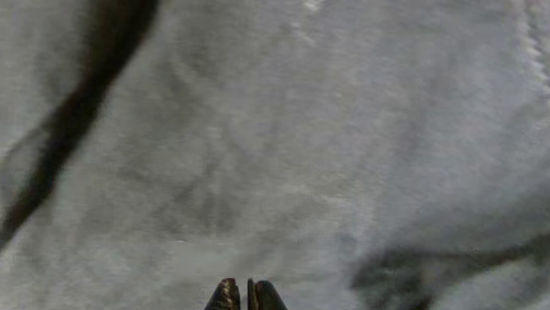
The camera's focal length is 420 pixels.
### depth from camera for the cloth at x=231, y=110
Give it in centimetres.
10.8 cm.

### Can you tell how far the spot at x=223, y=204 is from the camera in centimetres?
11.3 cm.

### How far into the scene is the spot at x=471, y=60, counting from the camera in centimetres?
10.5 cm.

### Could you estimate how far the spot at x=195, y=202 is from the camera in centimetres?
11.3 cm.

### Could you estimate how far the spot at x=508, y=77 is from the camera in centimetres?
10.7 cm.

### depth of the spot at x=318, y=309
Give it in centimetres.
12.3 cm.

